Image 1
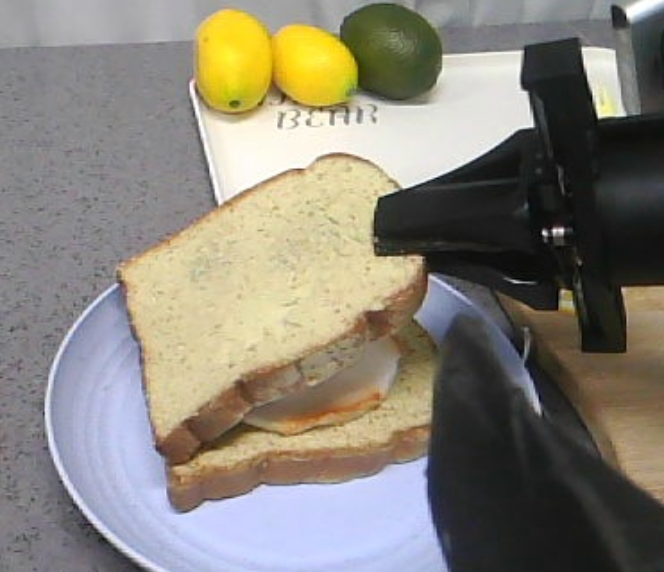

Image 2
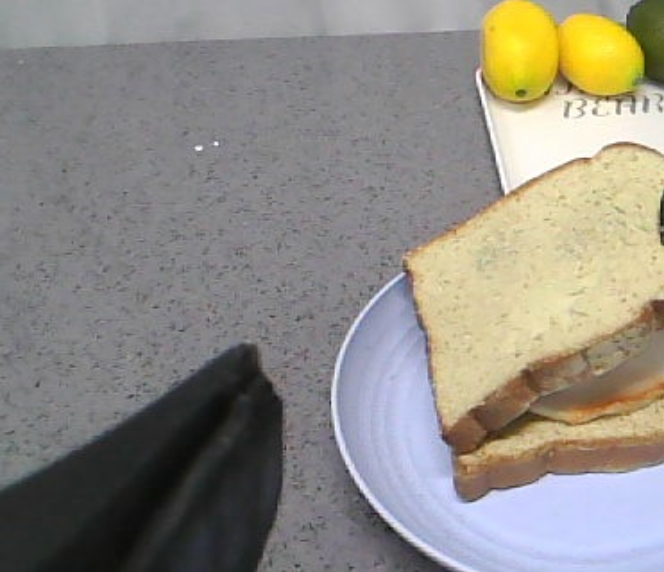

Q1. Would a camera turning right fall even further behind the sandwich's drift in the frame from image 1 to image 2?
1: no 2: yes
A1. 1

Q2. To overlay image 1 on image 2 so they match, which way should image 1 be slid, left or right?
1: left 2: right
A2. 2

